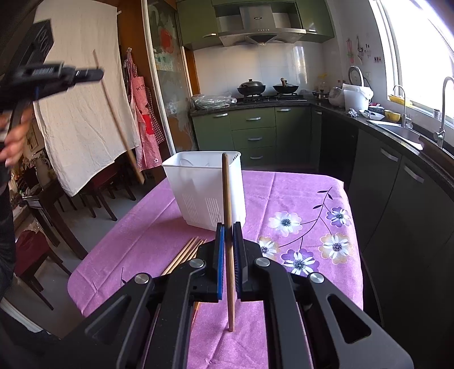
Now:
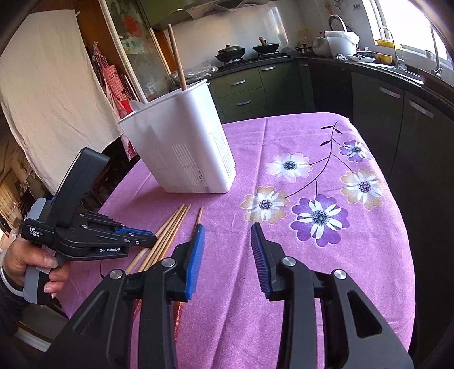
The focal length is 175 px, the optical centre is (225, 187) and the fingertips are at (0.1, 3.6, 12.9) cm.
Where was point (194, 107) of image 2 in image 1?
[230, 176]
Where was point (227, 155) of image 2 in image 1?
[243, 209]
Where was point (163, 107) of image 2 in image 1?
[208, 172]
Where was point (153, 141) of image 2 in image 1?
[191, 189]
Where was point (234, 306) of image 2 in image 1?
[234, 314]
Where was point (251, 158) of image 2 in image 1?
[258, 211]
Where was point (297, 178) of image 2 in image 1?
[289, 234]
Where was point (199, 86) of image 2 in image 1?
[235, 158]
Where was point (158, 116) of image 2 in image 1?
[201, 175]
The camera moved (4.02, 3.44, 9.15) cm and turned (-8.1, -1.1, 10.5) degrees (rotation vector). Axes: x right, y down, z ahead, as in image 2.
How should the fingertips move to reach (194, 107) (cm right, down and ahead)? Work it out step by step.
Same point in image 1: (230, 176)
Lens distortion: too large to triangulate
Estimated depth ≈ 17.6 cm
Right of the camera ≈ -3.4 cm
Down from the camera ≈ -8.7 cm
From the fingertips = (right, down, depth) - fingertips = (-3.4, -8.7, 17.6) - (0.1, 3.6, 12.9) = (-3.5, -12.3, 4.7) cm
Between the fingers? no
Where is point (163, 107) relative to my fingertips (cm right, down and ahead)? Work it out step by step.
Same point in image 1: (208, 172)
Lens distortion: too large to triangulate
Estimated depth ≈ 17.7 cm
Right of the camera ≈ -7.1 cm
Down from the camera ≈ -9.1 cm
From the fingertips = (right, down, depth) - fingertips = (-7.1, -9.1, 17.7) - (0.1, 3.6, 12.9) = (-7.2, -12.7, 4.8) cm
Between the fingers? no
